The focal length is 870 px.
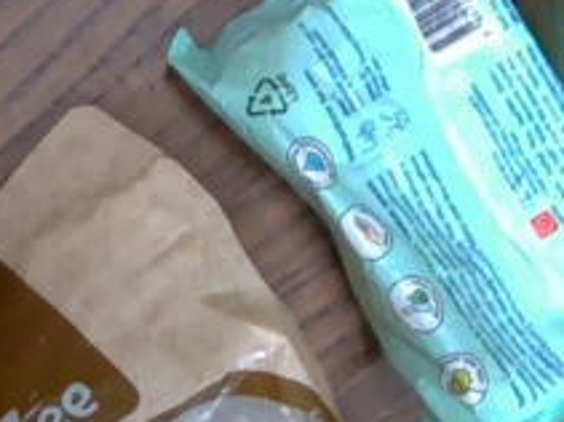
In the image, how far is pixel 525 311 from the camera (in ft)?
0.69

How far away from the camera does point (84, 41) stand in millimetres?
217

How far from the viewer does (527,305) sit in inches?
8.31

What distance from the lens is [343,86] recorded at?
20.2cm

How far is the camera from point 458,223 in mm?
210

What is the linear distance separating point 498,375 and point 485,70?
0.07m

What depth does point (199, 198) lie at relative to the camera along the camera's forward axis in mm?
204

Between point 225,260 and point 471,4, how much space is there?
0.08 metres

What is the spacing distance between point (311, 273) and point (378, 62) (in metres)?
0.06

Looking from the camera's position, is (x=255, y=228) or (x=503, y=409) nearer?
(x=503, y=409)

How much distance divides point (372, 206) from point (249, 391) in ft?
0.17

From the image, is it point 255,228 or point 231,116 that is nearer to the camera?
point 231,116

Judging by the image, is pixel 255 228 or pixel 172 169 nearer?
pixel 172 169

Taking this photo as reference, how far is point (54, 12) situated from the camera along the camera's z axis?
8.50 inches

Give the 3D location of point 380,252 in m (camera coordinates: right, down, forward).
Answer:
(0.021, 0.009, 0.196)

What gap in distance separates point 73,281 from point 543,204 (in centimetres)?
11.0

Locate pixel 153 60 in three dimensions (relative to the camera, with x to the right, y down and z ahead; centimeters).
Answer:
(-3.3, -3.9, 22.1)

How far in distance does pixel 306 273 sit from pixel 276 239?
0.47 inches

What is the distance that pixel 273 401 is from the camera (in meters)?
0.21

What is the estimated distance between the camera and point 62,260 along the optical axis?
0.625ft

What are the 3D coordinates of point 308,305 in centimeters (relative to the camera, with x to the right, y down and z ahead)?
(0.6, 2.5, 23.1)
